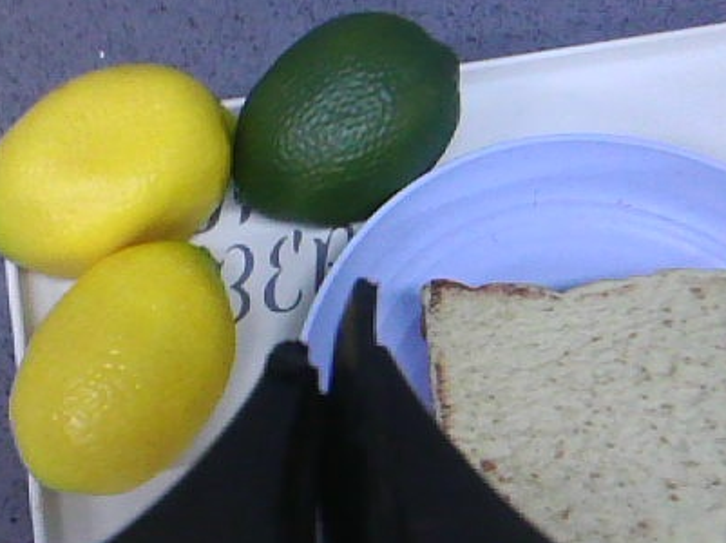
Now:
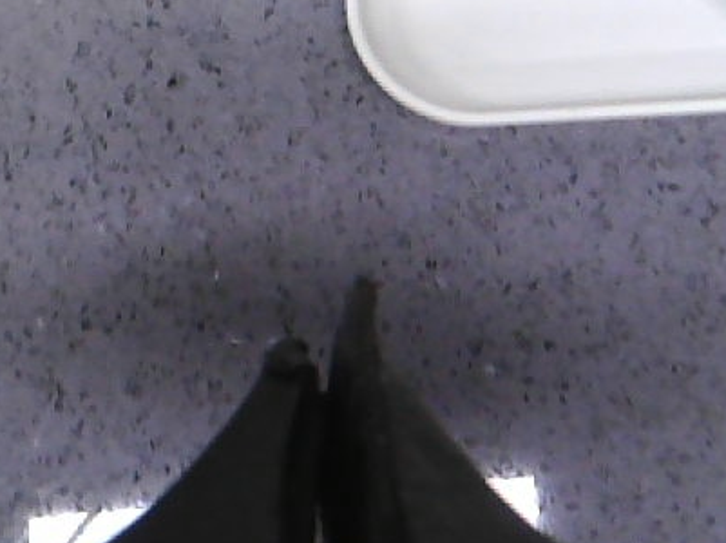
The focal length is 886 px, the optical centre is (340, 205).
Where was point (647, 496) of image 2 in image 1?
out of view
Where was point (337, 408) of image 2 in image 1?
on the gripper
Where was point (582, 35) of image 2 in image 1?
out of view
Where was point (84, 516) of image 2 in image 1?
out of view
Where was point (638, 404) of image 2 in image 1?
out of view
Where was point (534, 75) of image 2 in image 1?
out of view
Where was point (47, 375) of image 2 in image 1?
out of view
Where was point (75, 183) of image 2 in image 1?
out of view
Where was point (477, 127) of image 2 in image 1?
out of view
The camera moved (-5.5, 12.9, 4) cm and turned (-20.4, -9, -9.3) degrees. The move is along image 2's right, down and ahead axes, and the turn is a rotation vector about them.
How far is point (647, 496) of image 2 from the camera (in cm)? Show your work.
Same point in image 1: out of view, so can't triangulate
Estimated depth ≈ 22.8 cm
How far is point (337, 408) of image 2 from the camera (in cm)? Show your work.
Same point in image 1: it moves with the camera, so can't triangulate
Estimated depth ≈ 11.5 cm
